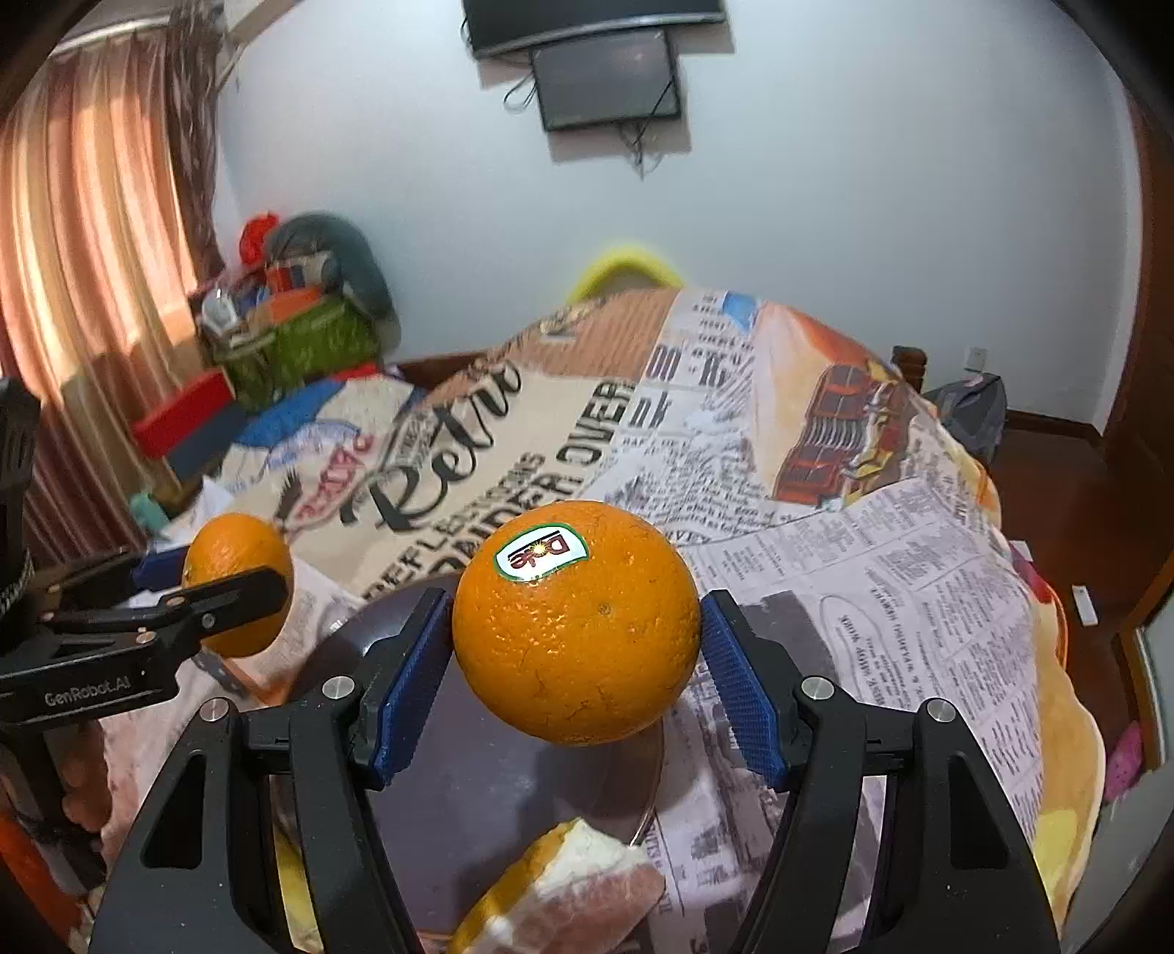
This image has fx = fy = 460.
Q1. Report the depth value at the sticker at [548, 548]. No need to be exact.
A1. 10 cm.

Q2. Report the depth value at the dark plate. No need to be exact.
A2. 17 cm.

Q3. Estimate the actual length of the sticker at [548, 548]. No need to be exact.
A3. 2 cm.

